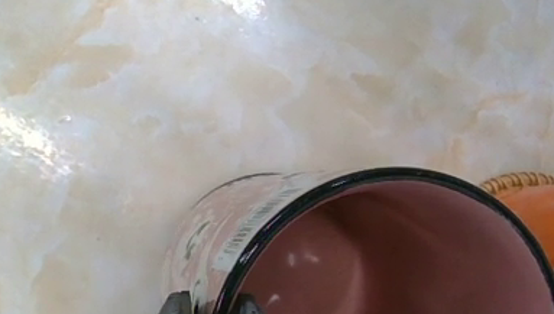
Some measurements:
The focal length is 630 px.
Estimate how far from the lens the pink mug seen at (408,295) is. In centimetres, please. Looks like 19.0cm.
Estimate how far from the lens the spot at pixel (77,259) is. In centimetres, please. Looks like 23.6cm.
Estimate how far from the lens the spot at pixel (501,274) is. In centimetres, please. Looks like 15.7cm.
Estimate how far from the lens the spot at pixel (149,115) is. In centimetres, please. Looks like 24.8cm.
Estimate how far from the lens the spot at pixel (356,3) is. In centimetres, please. Looks like 27.7cm.
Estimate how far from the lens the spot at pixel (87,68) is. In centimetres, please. Looks like 24.3cm.
